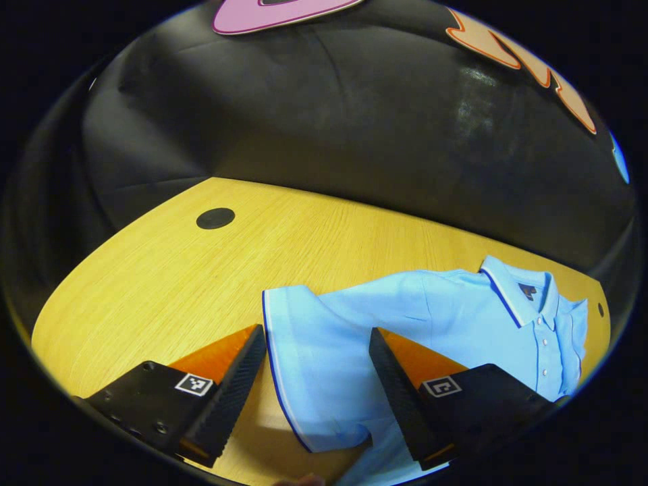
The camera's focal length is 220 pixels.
[request] is point (500, 256) nearer to camera compared to point (231, 175)
Answer yes or no.
[reply] yes
[request] What's the z-distance of point (405, 259) from the camera (centimeters)? Just the number.
[reply] 21.8
[request] What is the true 3D distance from point (500, 256) to point (399, 254) (centimeters)? Just the number.
[reply] 19.3
